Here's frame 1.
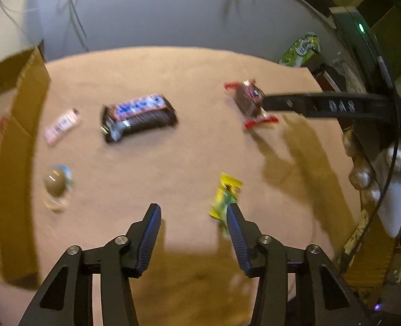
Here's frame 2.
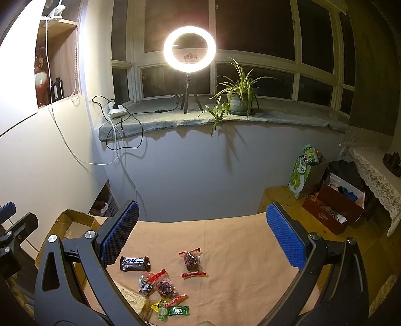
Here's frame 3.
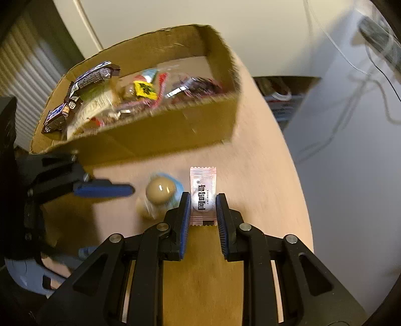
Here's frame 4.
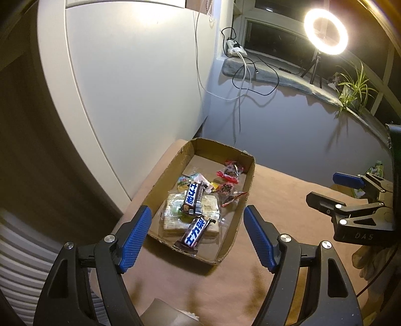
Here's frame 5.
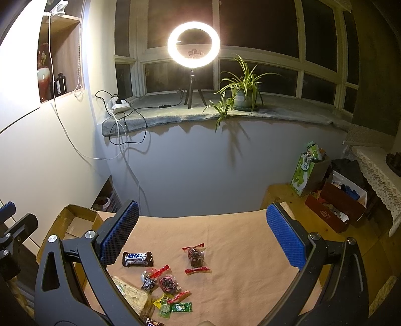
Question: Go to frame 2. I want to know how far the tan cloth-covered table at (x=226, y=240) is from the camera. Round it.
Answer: Approximately 15 inches.

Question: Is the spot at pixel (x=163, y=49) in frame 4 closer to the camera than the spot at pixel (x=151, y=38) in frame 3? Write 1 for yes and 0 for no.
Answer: 0

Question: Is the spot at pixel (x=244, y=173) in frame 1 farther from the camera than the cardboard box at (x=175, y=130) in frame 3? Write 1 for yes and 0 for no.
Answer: 1

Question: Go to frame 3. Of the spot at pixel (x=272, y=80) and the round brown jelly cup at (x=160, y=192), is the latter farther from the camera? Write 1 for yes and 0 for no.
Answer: 0

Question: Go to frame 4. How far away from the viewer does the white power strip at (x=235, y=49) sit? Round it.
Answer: Approximately 23 inches.

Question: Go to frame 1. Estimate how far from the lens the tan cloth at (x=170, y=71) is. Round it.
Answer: Approximately 8 inches.

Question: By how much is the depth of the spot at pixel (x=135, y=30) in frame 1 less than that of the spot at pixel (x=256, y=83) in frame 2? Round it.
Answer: 33 inches.

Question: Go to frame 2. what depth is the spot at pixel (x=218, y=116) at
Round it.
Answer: Approximately 25 inches.

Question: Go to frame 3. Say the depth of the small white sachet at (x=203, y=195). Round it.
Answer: Approximately 5 inches.

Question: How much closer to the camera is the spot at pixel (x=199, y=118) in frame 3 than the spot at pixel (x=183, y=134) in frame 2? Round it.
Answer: 23 inches.

